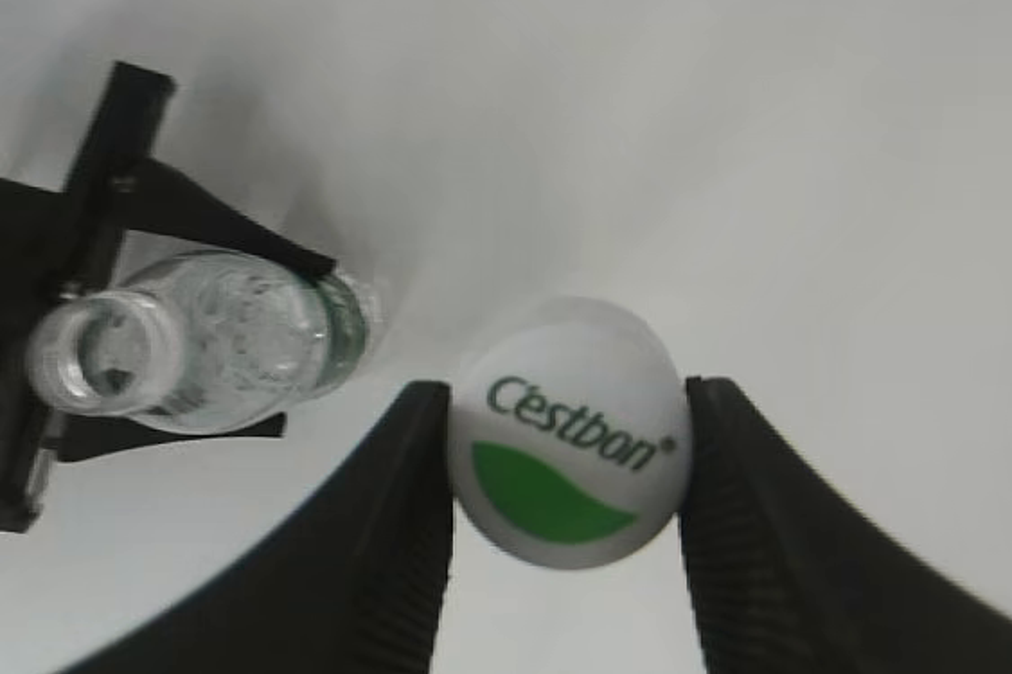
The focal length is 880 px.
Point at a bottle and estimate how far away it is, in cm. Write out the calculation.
Location: (213, 340)
Edge pixels: (185, 433), (220, 251)
Apparent size = sqrt((220 - 185)^2 + (433 - 251)^2) = 185 px
Real size: about 5.6 cm
Distance = focal length * real size / apparent size = 880 * 5.6 / 185 = 26.6 cm
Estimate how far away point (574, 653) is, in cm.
37.9
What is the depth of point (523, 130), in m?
0.391
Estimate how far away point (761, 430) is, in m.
0.101
